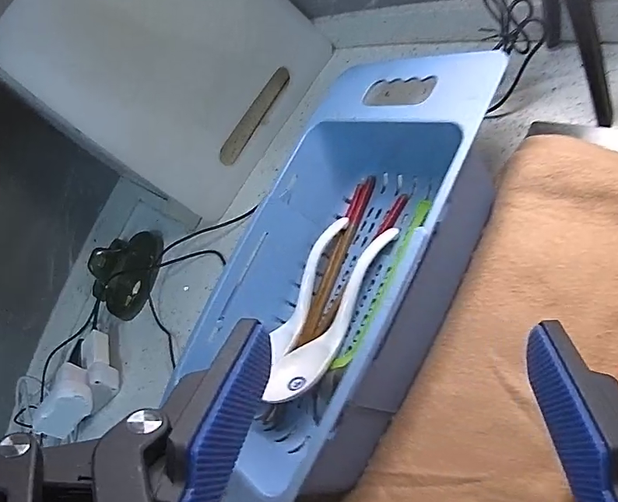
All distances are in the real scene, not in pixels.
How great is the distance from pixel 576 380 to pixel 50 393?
0.627 m

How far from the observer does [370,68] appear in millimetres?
391

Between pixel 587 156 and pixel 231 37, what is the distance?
426 mm

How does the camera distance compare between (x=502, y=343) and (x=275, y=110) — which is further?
(x=275, y=110)

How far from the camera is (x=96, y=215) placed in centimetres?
76.5

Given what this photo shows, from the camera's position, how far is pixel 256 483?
272mm

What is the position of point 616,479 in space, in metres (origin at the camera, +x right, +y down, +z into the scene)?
(0.047, 0.039, 0.060)

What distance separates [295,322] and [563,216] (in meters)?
0.232

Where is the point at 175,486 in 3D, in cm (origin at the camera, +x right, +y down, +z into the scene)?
(-2.4, 4.0, 7.3)

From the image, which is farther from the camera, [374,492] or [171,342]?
[171,342]

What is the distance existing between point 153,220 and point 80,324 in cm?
20.6

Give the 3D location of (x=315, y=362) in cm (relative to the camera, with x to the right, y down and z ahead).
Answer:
(0.3, 8.6, 36.7)

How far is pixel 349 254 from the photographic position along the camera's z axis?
0.412 metres

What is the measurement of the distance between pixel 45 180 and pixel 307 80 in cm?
45.6

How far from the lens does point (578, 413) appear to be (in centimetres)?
7.7

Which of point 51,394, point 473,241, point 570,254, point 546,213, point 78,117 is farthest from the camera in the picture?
point 51,394

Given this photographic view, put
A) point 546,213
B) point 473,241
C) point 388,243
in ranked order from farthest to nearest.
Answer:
1. point 388,243
2. point 473,241
3. point 546,213

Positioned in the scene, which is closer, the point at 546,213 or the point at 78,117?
the point at 546,213

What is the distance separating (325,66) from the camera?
0.596 meters

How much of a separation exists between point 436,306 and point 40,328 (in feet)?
2.358

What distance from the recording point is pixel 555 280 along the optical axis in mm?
248

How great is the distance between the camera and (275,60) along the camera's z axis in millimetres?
563

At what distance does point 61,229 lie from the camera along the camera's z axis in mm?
733
